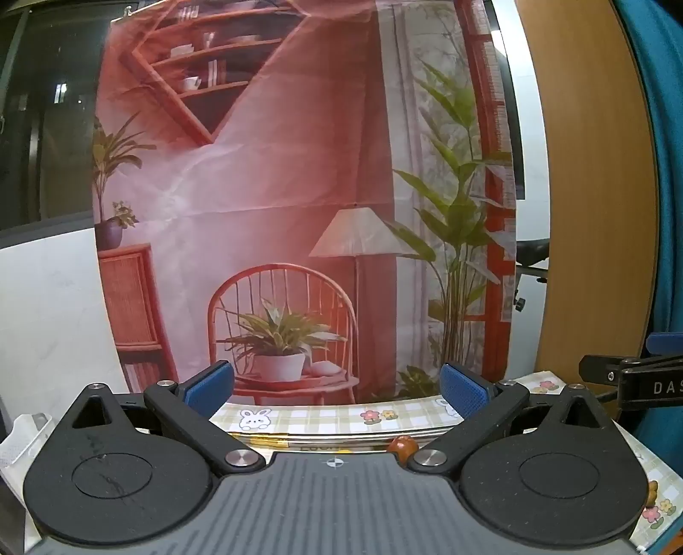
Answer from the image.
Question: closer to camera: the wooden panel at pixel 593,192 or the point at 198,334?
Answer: The wooden panel at pixel 593,192.

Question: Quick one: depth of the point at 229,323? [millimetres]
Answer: 803 millimetres.

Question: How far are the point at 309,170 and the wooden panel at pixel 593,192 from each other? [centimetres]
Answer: 69.0 centimetres.

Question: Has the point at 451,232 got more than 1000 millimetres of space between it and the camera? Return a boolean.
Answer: False

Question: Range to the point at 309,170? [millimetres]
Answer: 732 millimetres.

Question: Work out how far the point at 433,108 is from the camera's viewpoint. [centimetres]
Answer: 71.7 centimetres.

